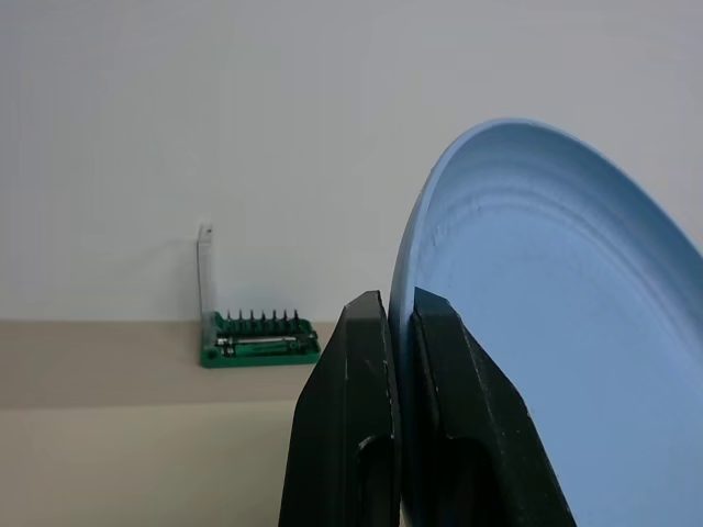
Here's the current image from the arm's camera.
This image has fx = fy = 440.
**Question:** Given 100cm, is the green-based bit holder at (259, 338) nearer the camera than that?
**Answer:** Yes

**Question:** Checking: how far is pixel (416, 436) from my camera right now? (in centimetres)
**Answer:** 7.0cm

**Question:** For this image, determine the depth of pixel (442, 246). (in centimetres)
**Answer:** 13.4cm

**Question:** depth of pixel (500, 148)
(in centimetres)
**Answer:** 15.7cm

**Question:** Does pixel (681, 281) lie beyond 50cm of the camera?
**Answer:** No

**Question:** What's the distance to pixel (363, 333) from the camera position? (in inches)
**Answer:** 2.9in

